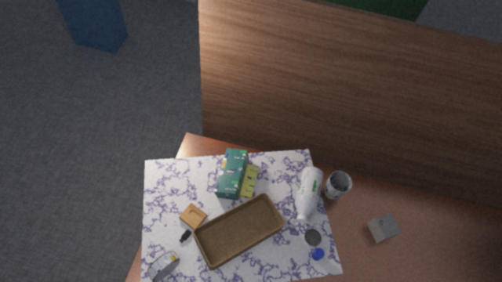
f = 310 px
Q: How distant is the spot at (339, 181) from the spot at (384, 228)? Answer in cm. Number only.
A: 19
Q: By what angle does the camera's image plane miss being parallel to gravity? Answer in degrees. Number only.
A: 57
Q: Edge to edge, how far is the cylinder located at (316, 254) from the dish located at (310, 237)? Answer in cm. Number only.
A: 1
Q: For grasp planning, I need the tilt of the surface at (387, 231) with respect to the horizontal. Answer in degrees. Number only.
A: 1
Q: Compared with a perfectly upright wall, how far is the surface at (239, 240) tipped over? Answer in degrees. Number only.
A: 90
